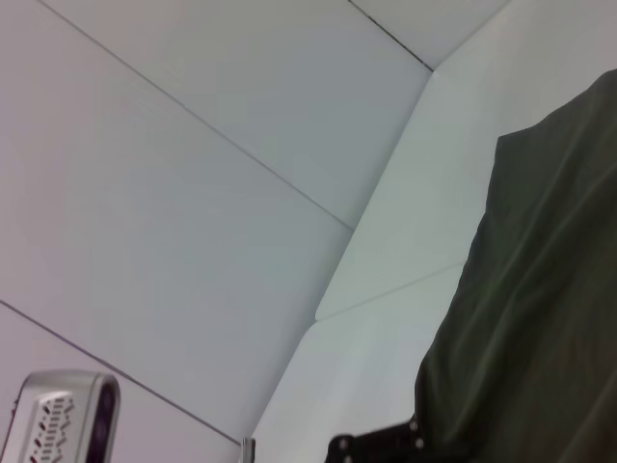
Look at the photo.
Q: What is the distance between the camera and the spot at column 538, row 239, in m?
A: 0.466 meters
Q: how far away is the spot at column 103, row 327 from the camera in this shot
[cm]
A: 82.5 centimeters
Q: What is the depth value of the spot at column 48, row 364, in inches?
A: 31.0 inches
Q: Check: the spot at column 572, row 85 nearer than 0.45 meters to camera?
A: no
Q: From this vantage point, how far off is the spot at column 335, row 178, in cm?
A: 102.9 centimeters
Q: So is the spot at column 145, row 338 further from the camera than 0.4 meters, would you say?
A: yes
